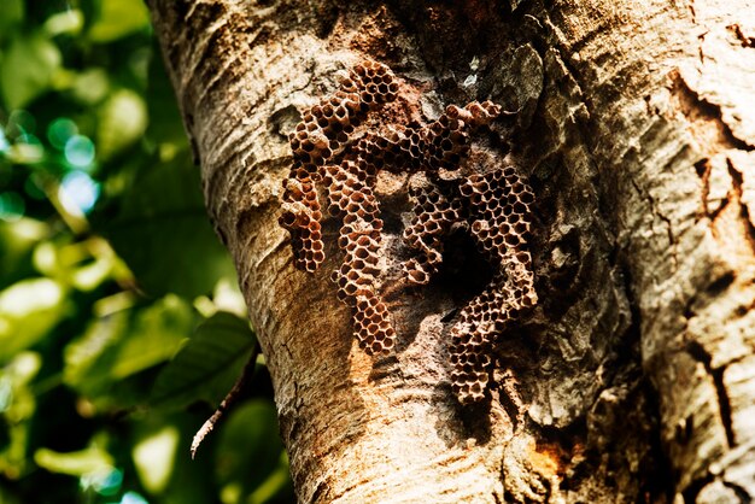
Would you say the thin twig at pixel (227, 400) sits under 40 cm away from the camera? no
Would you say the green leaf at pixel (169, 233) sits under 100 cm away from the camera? yes
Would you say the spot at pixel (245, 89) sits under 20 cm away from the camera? no
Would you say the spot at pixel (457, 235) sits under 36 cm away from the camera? no
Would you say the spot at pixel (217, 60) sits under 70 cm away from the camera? yes
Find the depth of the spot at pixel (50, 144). It's about 96 cm away.
